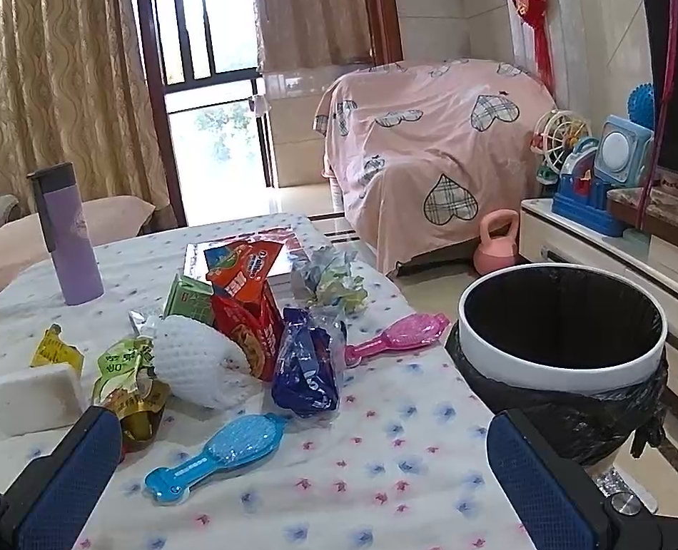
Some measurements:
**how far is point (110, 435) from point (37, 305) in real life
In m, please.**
0.59 m or so.

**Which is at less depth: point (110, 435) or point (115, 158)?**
Point (110, 435) is nearer the lens.

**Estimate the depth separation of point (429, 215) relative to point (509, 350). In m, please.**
1.12 m behind.

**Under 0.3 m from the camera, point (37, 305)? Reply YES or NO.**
NO

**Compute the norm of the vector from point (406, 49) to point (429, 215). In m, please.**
approx 1.27 m

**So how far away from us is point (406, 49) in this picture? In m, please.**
It's 2.26 m away.

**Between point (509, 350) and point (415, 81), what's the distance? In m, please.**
roughly 1.89 m

